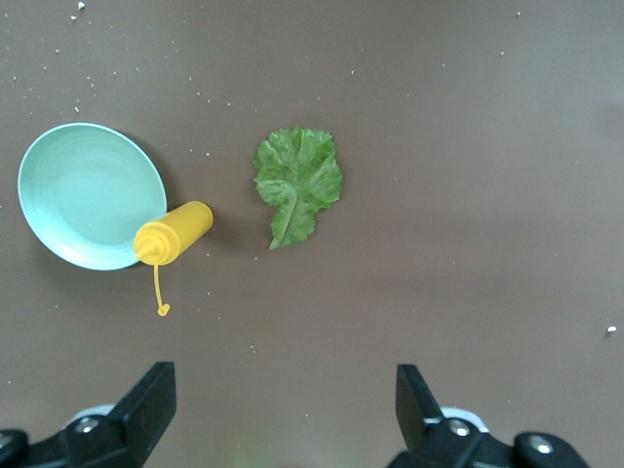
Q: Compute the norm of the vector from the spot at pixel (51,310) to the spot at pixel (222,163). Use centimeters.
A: It comes to 35.8 centimeters.
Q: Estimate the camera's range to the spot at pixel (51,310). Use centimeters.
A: 57.2 centimeters.
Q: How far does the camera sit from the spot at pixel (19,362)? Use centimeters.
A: The camera is 59.8 centimeters from the spot at pixel (19,362).
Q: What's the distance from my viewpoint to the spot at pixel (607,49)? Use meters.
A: Roughly 0.458 meters.
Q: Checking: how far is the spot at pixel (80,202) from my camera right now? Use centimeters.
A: Its depth is about 51.9 centimeters.
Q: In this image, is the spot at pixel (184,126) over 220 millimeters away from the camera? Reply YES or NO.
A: YES
